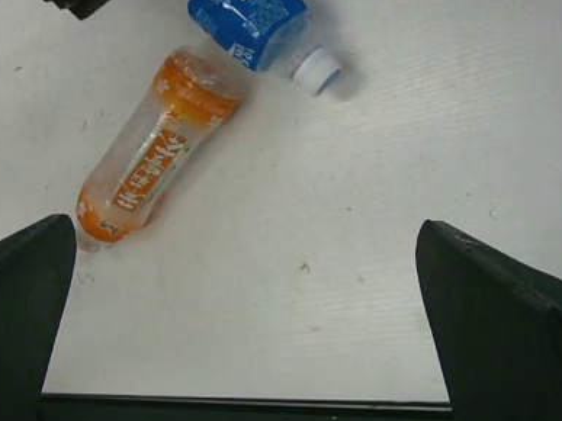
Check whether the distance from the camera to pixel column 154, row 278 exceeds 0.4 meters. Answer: yes
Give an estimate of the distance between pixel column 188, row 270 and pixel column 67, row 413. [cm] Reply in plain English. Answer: The distance separating pixel column 188, row 270 and pixel column 67, row 413 is roughly 22.7 centimeters.
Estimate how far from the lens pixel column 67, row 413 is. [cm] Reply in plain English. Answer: Looking through the camera, pixel column 67, row 413 is about 60.2 centimeters away.
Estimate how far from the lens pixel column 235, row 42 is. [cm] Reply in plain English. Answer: Pixel column 235, row 42 lies at roughly 38.9 centimeters from the camera.
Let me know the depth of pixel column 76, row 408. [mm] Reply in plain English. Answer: Along the camera's viewing axis, pixel column 76, row 408 is 596 millimeters out.
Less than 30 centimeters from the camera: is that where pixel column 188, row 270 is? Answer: no
